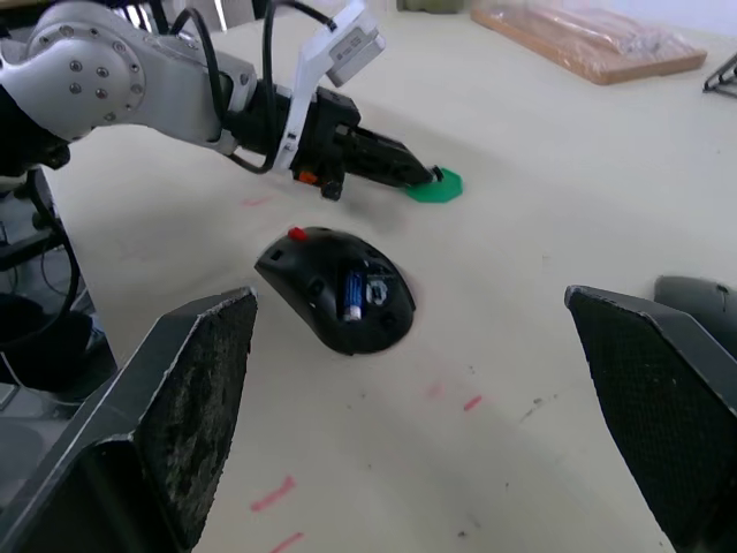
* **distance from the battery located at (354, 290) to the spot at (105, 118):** 7 in
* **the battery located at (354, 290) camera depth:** 10 in
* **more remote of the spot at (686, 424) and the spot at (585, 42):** The spot at (585, 42)
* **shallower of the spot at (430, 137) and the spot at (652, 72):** The spot at (430, 137)
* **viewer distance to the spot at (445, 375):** 9 in
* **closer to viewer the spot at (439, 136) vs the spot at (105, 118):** The spot at (105, 118)
